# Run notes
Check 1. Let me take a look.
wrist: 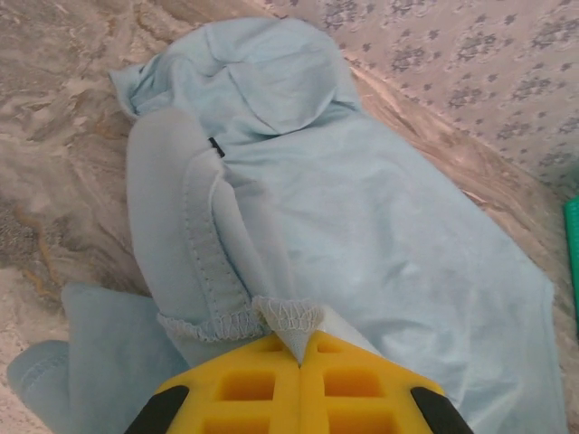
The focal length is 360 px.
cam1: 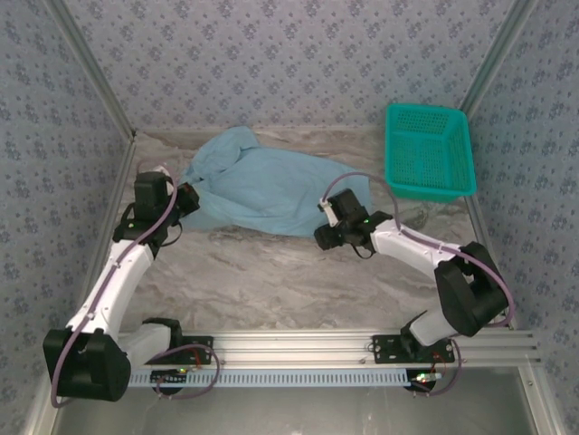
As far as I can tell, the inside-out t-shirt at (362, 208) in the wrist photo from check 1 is 37.4 cm from the camera.
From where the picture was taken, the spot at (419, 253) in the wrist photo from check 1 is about 38.7 cm away.
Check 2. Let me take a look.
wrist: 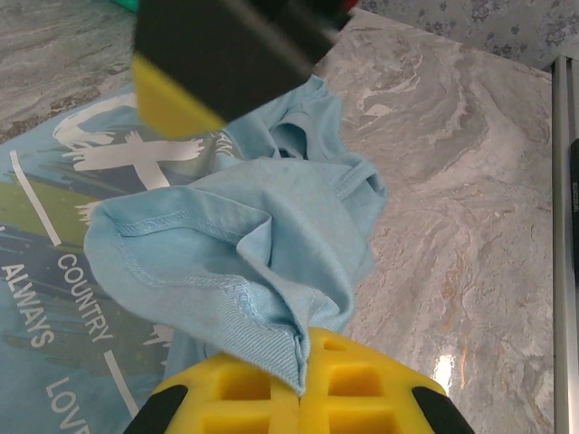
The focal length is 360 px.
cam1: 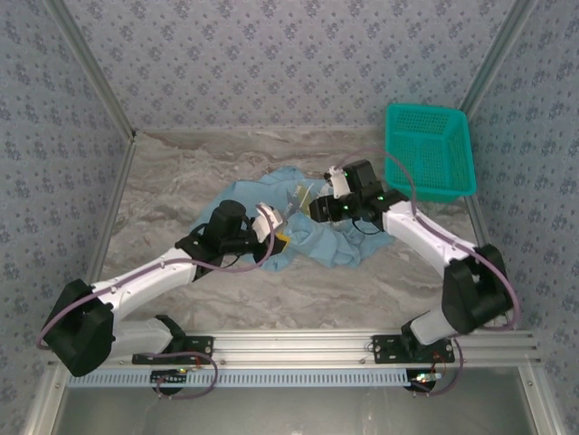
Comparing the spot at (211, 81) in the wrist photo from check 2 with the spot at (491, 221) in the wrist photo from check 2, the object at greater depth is the spot at (491, 221) in the wrist photo from check 2.
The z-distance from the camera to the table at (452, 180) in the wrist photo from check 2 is 35.8 cm.
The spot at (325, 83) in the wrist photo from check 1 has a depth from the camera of 39.6 cm.
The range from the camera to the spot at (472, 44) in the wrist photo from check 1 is 46.0 cm.
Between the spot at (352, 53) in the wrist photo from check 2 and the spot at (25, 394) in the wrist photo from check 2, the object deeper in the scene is the spot at (352, 53) in the wrist photo from check 2.
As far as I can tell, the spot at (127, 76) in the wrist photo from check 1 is 30.2 cm from the camera.
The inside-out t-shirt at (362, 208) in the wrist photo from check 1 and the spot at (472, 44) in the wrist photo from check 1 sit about 28.5 cm from each other.
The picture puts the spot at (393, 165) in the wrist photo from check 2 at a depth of 36.0 cm.
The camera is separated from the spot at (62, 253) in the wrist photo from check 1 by 24.5 cm.
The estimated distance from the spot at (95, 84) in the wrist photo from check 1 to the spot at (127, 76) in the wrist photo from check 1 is 2.7 cm.
